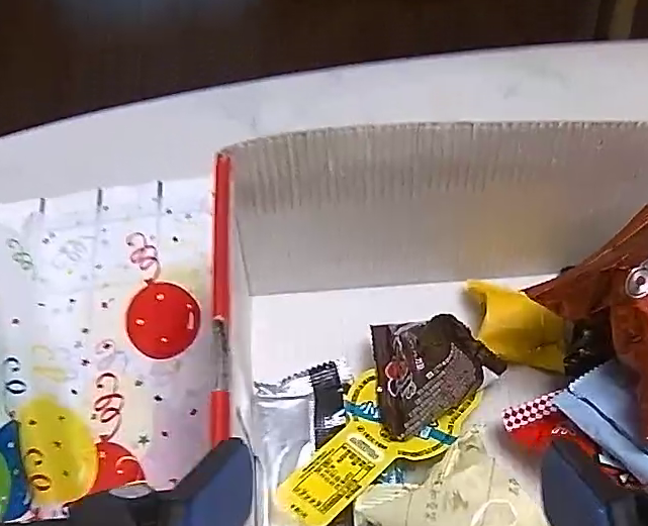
[request] What's the straight distance from pixel (91, 166) over to pixel (189, 79) (cm)? Just the number.
[reply] 125.6
[request] Guess how far pixel (602, 376) is from the lens. [cm] Just the number.
[reply] 31.4
[request] For this image, determine the depth of pixel (91, 166). [cm] Just the number.
[reply] 46.5
